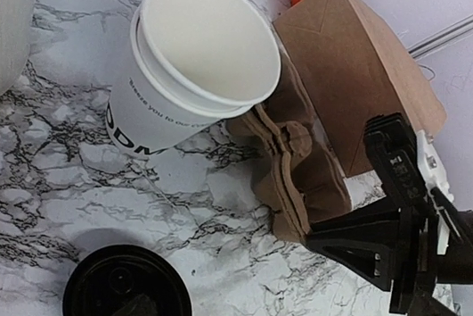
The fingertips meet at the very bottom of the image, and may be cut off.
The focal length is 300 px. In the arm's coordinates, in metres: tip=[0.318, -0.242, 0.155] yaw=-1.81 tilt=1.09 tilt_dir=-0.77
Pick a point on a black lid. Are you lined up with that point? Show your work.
Black lid: pixel (118, 272)
Going straight down, the gripper lands at: (142, 294)
Error right in the image ≈ -0.021 m
Error up in the image ≈ 0.013 m
Image right, in the arm's axes = (cos(yaw), sin(yaw)) = (cos(-1.81), sin(-1.81)) = (-0.237, -0.972)
Image up, in the arm's axes = (-sin(yaw), cos(yaw)) = (0.972, -0.237)
Move = error right × image right + error up × image up = -0.021 × (-0.237, -0.972) + 0.013 × (0.972, -0.237) = (0.018, 0.017) m
New position = tip + move = (0.318, -0.242) + (0.018, 0.017) = (0.336, -0.225) m
Length of the move = √(0.018² + 0.017²) = 0.025 m
Lined up (within 0.02 m)? 0.025 ≥ 0.02, so no
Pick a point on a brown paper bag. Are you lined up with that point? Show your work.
Brown paper bag: pixel (359, 75)
Going straight down, the gripper lands at: (142, 294)
Error right in the image ≈ 0.204 m
Error up in the image ≈ 0.261 m
Image right, in the arm's axes = (cos(yaw), sin(yaw)) = (cos(-1.81), sin(-1.81)) = (-0.237, -0.972)
Image up, in the arm's axes = (-sin(yaw), cos(yaw)) = (0.972, -0.237)
Move = error right × image right + error up × image up = 0.204 × (-0.237, -0.972) + 0.261 × (0.972, -0.237) = (0.205, -0.260) m
New position = tip + move = (0.318, -0.242) + (0.205, -0.260) = (0.523, -0.502) m
Length of the move = √(0.205² + (-0.260)²) = 0.331 m
Lined up (within 0.02 m)? 0.331 ≥ 0.02, so no
